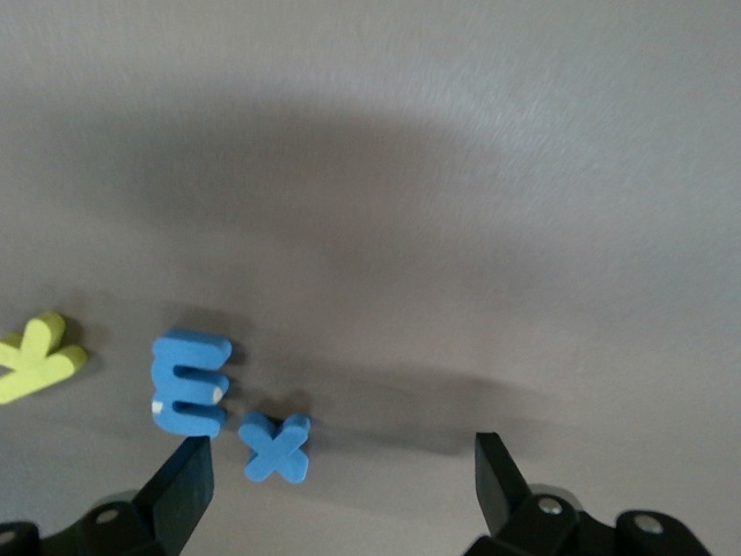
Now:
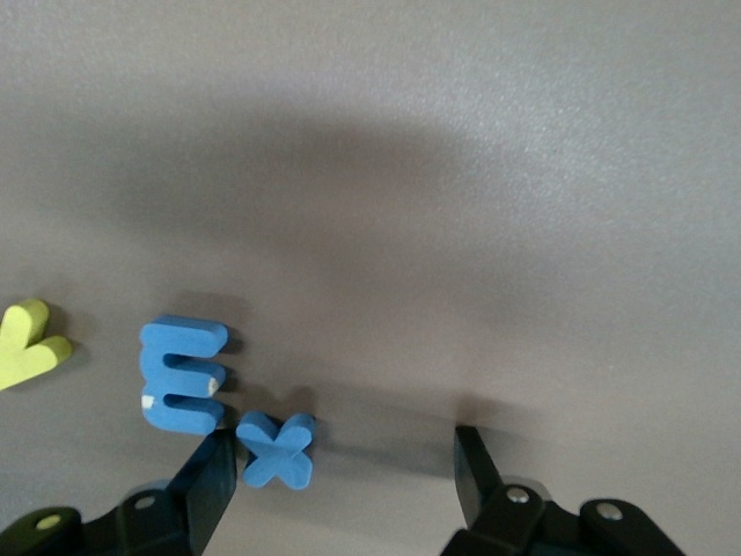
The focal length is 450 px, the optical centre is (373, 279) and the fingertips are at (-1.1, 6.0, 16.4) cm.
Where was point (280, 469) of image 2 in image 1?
[279, 465]
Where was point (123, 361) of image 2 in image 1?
[134, 369]
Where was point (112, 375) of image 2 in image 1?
[125, 381]
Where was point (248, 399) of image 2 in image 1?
[251, 401]
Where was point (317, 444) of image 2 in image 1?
[314, 441]
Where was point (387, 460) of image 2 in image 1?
[391, 442]
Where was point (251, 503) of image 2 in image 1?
[255, 492]
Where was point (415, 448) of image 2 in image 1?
[419, 430]
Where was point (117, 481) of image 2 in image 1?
[130, 477]
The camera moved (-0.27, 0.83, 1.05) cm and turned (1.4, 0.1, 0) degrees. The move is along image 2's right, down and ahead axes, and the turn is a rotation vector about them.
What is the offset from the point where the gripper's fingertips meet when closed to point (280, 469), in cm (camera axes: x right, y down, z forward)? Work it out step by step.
Match in image 1: (279, 465)
Lens distortion: small
Corrected for the turn = (279, 465) rotated by (-1.4, -0.1, 0) degrees = (277, 478)
Shift in y = 478 - 469 = 9 px, too small to triangulate
Depth by eye: about 14.5 cm
Right of the camera = (x - centre x) * depth / focal length = (280 - 373) * 14.5 / 450 = -3.0 cm
Down from the camera = (y - centre y) * depth / focal length = (469 - 279) * 14.5 / 450 = 6.1 cm
From the fingertips = (right, down, depth) - fingertips = (-3.0, 6.1, 14.5) - (-1.1, 6.0, 16.4) = (-1.9, 0.1, -1.9) cm
Between the fingers? yes
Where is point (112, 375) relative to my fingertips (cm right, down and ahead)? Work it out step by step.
Match in image 1: (125, 381)
Lens distortion: small
Corrected for the turn = (125, 381) rotated by (-1.4, -0.1, 0) degrees = (123, 393)
Shift in y = 393 - 375 = 18 px
Pixels from centre = 393 - 279 = 114 px
Depth = (focal length * move down - pixels from centre * move ahead) / shift = (450 * 0.83 - 114 * 1.05) / 18 = (373.5 - 119.7) / 18 = 253.8 / 18 = 14.1 cm
Right of the camera = (x - centre x) * depth / focal length = (112 - 373) * 14.1 / 450 = -8.2 cm
Down from the camera = (y - centre y) * depth / focal length = (375 - 279) * 14.1 / 450 = 3.0 cm
From the fingertips = (right, down, depth) - fingertips = (-8.2, 3.0, 14.1) - (-1.1, 6.0, 16.4) = (-7.1, -3.0, -2.3) cm
Between the fingers? no
